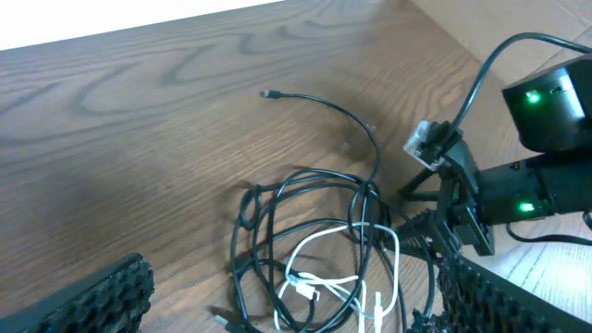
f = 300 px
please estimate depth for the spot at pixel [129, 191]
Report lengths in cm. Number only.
29.8
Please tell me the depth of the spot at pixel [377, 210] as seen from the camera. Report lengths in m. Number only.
0.389
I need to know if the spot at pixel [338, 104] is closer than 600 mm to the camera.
yes
